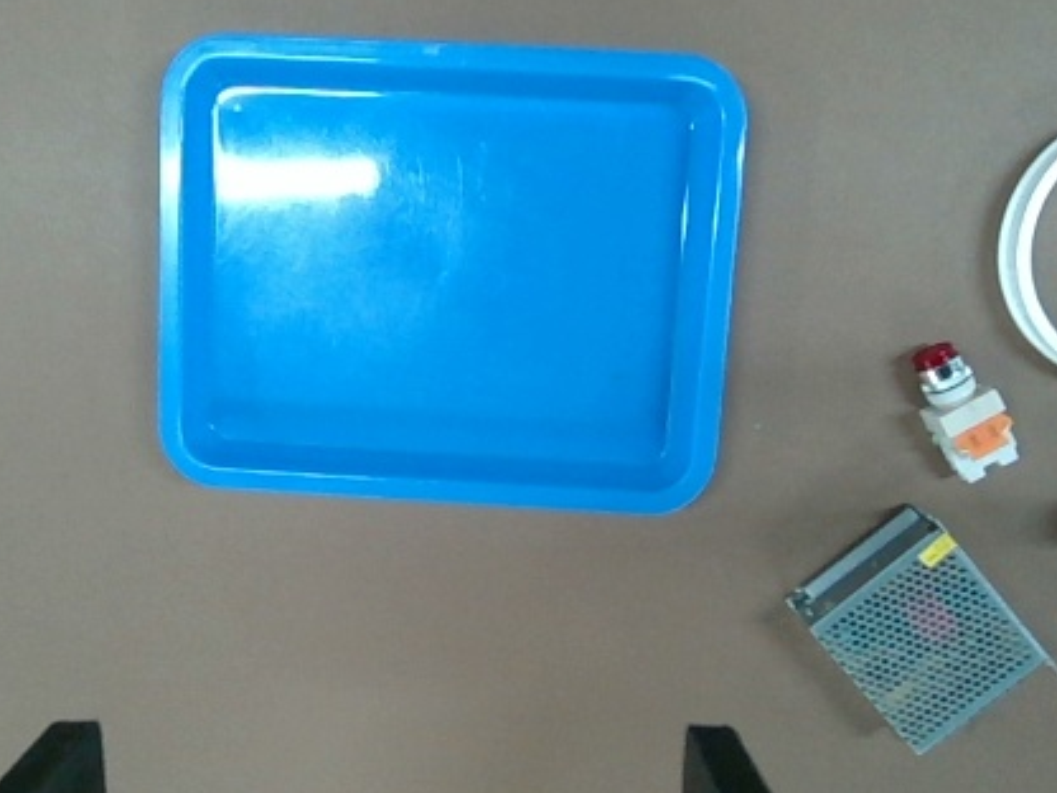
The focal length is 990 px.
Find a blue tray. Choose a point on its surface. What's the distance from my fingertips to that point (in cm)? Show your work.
Where the fingertips would meet: at (393, 780), depth ≈ 16.4 cm
Blue tray: at (451, 257), depth ≈ 59.9 cm
Ahead = object depth - fingertip depth = 59.9 - 16.4 = 43.5 cm
Right of the fingertips ≈ 0.8 cm
Down from the fingertips ≈ -15.3 cm
Straight-line distance = √(ahead² + right² + down²) = √(43.5² + 0.8² + (-15.3)²) = 46.1 cm
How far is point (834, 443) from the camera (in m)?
0.609
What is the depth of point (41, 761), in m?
0.134
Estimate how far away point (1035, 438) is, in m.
0.605
